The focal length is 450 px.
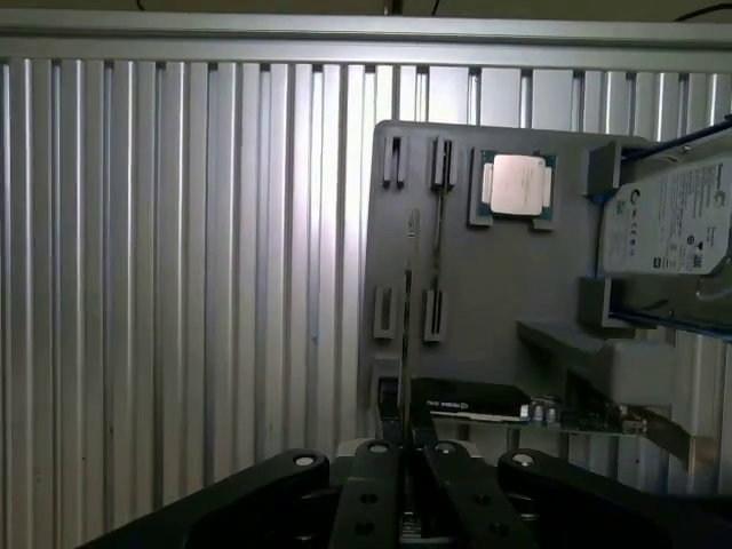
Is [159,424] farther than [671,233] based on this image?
Yes

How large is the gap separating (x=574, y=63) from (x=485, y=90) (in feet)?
0.234

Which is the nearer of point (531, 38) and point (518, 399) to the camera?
point (518, 399)

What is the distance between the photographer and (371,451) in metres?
0.109

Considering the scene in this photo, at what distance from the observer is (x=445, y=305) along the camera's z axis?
320 millimetres

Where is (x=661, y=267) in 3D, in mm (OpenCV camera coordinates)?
(173, -7, 260)

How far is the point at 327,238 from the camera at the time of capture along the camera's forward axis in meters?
0.344

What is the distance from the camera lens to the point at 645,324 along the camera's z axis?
0.291 meters

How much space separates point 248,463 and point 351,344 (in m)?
0.124

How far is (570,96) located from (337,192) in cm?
19.1

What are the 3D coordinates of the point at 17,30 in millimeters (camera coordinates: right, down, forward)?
(-268, -193, 345)

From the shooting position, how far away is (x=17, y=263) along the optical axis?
348 millimetres

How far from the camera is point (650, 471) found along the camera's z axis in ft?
1.146

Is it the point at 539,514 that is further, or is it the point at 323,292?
the point at 323,292

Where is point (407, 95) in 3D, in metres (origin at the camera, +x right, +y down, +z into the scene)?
(0.032, -0.140, 0.340)

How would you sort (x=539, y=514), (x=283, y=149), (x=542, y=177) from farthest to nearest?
(x=283, y=149)
(x=542, y=177)
(x=539, y=514)

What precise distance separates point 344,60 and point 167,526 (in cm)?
33.7

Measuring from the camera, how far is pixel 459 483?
90 millimetres

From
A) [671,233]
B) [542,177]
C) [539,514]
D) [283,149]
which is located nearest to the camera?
[539,514]

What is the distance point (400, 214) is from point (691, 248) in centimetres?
18.0

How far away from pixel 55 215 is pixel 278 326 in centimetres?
19.4

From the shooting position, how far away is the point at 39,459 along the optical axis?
0.351 metres

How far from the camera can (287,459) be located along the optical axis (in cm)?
9.9
